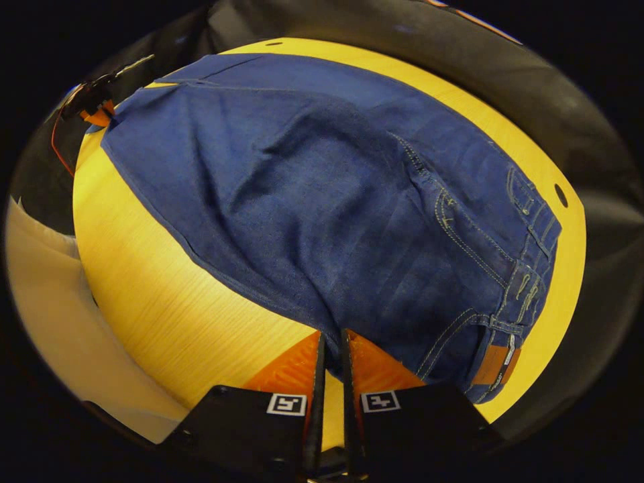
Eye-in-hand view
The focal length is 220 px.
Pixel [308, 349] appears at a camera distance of 0.112 m.
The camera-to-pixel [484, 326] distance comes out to 0.133 m.
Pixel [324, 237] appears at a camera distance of 0.157 m.
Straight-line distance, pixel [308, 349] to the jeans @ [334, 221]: 0.102 m.
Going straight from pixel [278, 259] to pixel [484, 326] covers 0.187 m.
